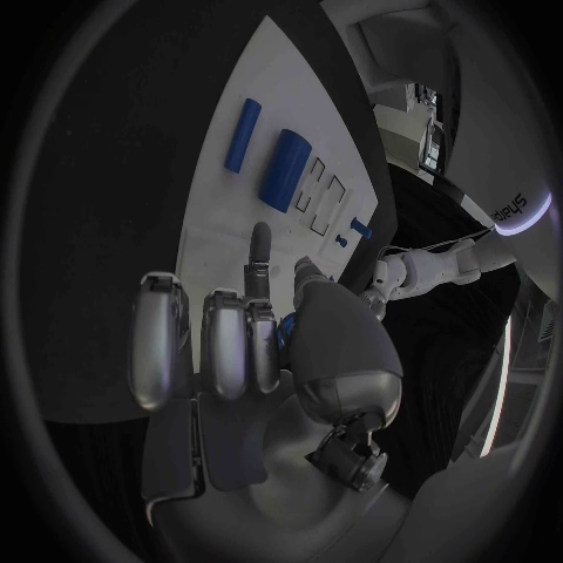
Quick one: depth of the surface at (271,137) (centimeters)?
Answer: approximately 13.2 cm
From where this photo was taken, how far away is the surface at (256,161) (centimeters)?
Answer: approximately 13.7 cm
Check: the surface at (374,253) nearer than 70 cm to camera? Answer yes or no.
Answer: yes
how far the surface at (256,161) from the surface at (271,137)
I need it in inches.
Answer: approximately 1.0 in
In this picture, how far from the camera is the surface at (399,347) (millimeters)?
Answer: approximately 752 mm
